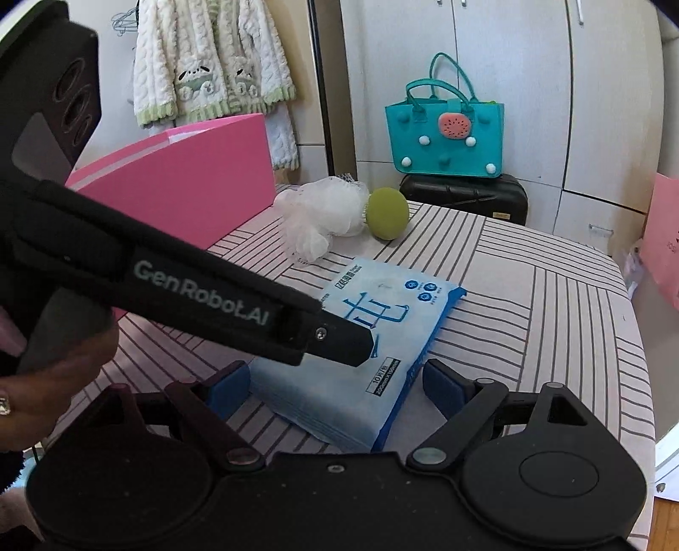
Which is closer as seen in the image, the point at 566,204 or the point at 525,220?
the point at 525,220

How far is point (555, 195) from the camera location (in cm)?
77.2

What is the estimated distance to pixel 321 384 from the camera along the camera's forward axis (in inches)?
5.50

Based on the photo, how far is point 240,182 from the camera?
30.3 cm

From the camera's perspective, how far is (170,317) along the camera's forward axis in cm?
6.2

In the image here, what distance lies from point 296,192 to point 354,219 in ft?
0.19

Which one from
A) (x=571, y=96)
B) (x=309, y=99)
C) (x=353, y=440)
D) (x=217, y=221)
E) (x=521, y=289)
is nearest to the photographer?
(x=353, y=440)

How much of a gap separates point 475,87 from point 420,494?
0.99 m

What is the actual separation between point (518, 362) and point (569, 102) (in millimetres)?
916

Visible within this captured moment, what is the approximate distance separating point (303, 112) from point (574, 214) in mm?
1049

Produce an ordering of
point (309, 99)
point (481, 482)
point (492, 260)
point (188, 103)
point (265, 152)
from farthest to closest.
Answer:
1. point (309, 99)
2. point (188, 103)
3. point (265, 152)
4. point (492, 260)
5. point (481, 482)

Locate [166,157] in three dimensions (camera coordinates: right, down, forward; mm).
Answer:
(-138, -113, 217)

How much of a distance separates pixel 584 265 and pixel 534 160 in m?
0.75

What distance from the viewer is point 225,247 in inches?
11.27

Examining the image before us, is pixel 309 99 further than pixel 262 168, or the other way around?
pixel 309 99

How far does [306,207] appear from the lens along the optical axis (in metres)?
0.24

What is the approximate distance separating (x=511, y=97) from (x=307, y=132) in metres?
0.78

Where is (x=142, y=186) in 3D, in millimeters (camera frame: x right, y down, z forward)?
(-150, -85, 205)

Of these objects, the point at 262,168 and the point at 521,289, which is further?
the point at 262,168

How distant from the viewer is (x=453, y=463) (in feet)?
0.17

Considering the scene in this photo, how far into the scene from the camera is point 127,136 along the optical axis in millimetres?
1119

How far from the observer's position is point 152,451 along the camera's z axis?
0.05 metres

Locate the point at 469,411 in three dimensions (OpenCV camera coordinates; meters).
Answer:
(0.036, 0.031, 0.076)
